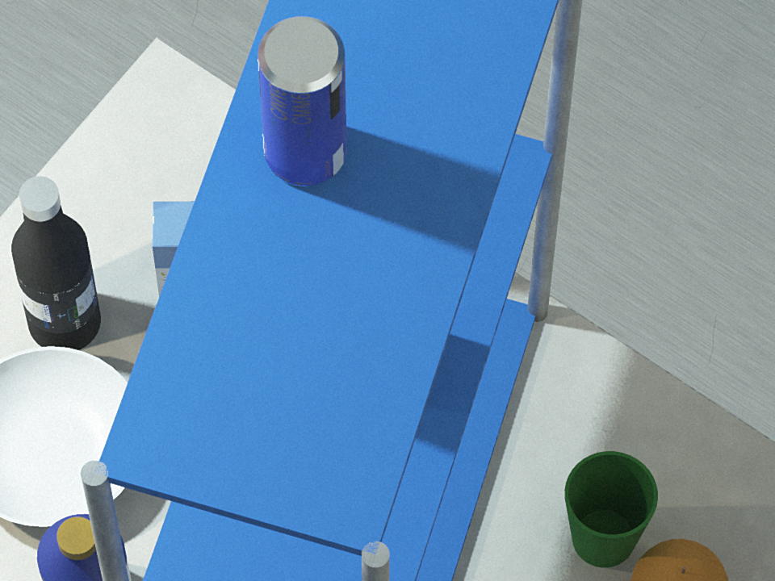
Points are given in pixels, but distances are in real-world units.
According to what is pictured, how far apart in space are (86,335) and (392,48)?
622mm

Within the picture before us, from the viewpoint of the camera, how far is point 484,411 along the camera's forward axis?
8.971 ft

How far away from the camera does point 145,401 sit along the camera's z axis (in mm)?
2110

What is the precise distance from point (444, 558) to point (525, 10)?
603 mm

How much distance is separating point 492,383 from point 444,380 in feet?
1.039

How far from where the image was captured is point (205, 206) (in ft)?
7.111

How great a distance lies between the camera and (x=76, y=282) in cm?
266.1

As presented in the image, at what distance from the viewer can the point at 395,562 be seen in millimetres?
2373

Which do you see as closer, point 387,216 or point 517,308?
point 387,216

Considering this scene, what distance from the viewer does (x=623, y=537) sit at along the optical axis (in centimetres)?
260.0

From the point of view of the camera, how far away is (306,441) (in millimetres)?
2099

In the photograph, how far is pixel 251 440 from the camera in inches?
82.67

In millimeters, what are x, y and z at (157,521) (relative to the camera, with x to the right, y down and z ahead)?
(-183, 184, 2705)

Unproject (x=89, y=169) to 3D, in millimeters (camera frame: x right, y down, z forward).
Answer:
(-249, -101, 2837)

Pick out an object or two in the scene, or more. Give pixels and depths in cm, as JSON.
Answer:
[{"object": "can", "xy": [303, 100], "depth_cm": 206.4}, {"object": "cup", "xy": [609, 506], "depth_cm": 270.0}]

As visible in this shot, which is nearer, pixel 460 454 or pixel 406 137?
pixel 406 137

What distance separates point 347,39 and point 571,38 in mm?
202

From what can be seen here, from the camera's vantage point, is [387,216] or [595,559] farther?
[595,559]
